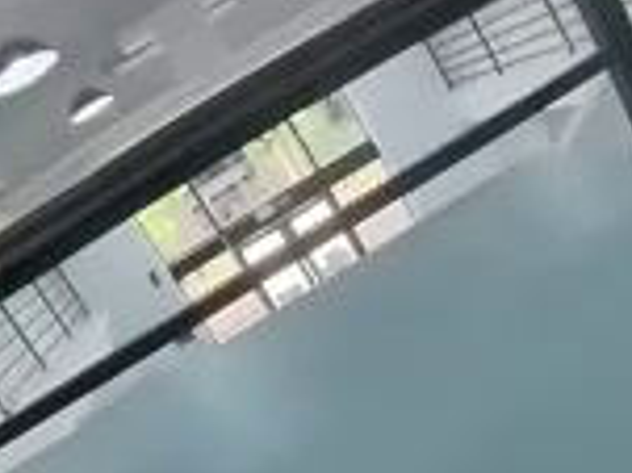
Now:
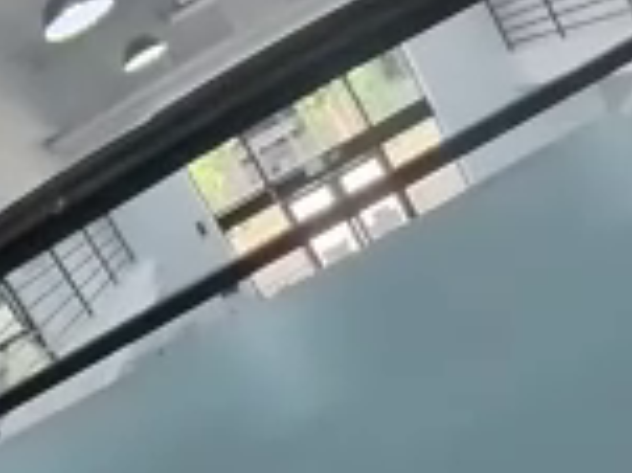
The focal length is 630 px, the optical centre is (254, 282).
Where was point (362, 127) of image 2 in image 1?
[309, 171]
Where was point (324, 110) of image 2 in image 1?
[273, 154]
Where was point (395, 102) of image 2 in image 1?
[341, 144]
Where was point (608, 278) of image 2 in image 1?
[522, 325]
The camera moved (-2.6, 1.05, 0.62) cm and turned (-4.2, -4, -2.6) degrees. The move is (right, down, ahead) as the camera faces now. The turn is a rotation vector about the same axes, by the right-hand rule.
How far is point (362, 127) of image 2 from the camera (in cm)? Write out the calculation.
Same point in image 1: (309, 171)
Lens distortion: small
Without the rotation = (309, 171) rotated by (4.2, 4, 2.6) degrees = (361, 125)
Parallax in y = 125 − 127 = -2 px, too small to triangulate
Depth by eye ≈ 726.9 cm
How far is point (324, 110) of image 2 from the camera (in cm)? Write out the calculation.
Same point in image 1: (273, 154)
Lens distortion: small
Without the rotation = (273, 154) rotated by (4.2, 4, 2.6) degrees = (325, 106)
Parallax in y = 106 − 110 = -4 px, too small to triangulate
Depth by eye ≈ 719.7 cm
